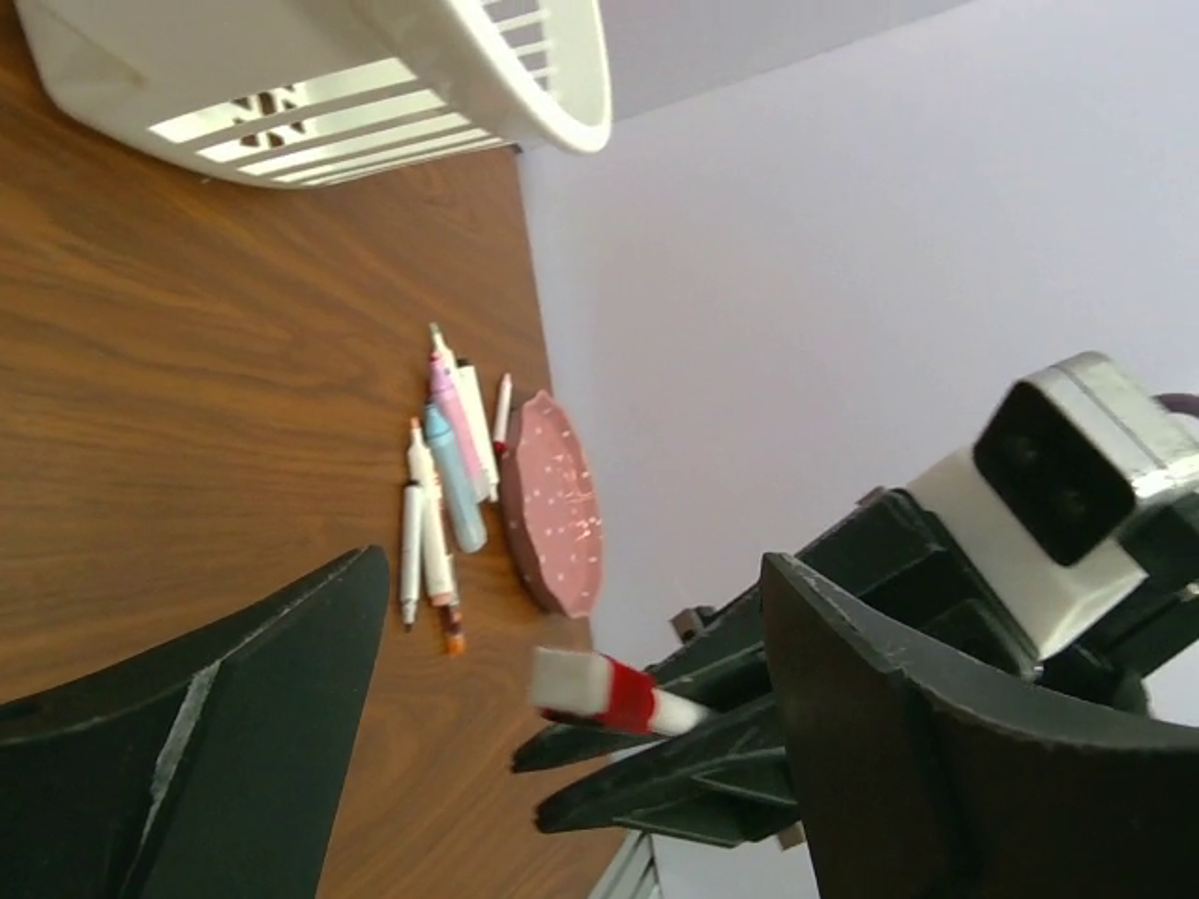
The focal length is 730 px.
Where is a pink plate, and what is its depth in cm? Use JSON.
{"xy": [547, 495], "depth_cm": 63.8}
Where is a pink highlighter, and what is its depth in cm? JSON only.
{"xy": [443, 388], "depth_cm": 47.9}
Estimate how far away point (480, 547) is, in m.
0.479
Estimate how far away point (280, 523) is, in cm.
32.0
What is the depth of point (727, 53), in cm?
74.4
